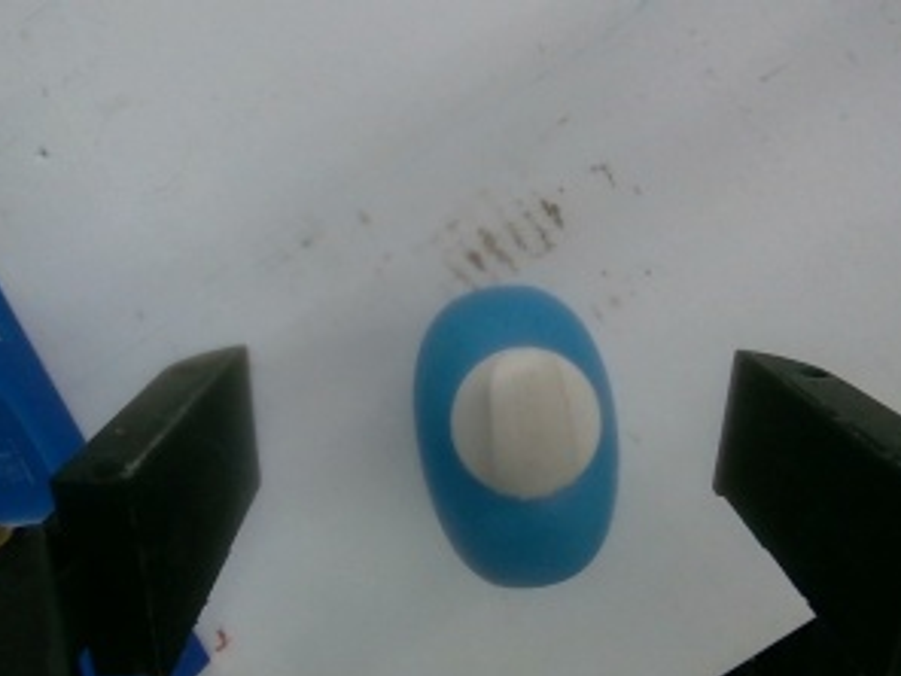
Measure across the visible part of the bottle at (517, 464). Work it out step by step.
Physical span ≈ 8.2 cm
Endpoints: (506, 286), (525, 587)
Span in pixels = √((525 − 506)² + (587 − 286)²) = 302 px
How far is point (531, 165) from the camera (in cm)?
33.4
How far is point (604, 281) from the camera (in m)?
0.331
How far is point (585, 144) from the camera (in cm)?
33.3
